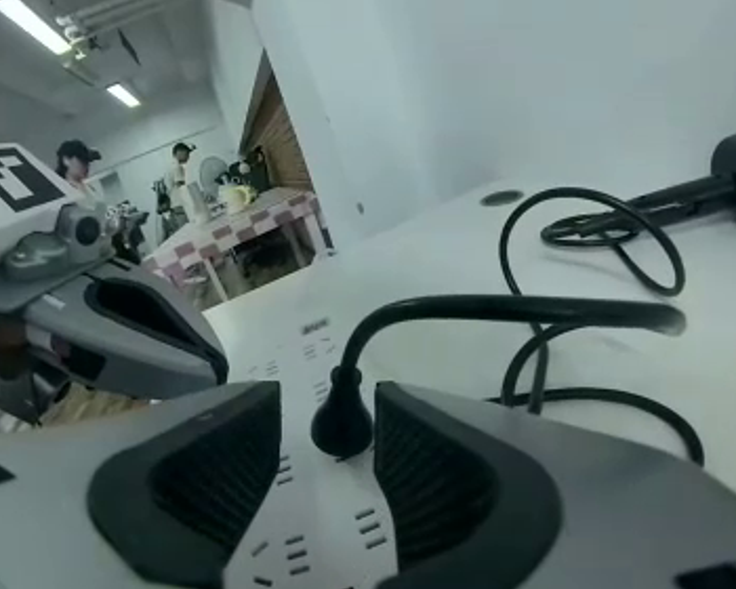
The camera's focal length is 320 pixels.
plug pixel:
x=337, y=425
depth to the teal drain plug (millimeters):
Not found
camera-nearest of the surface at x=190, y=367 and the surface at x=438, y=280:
surface at x=190, y=367
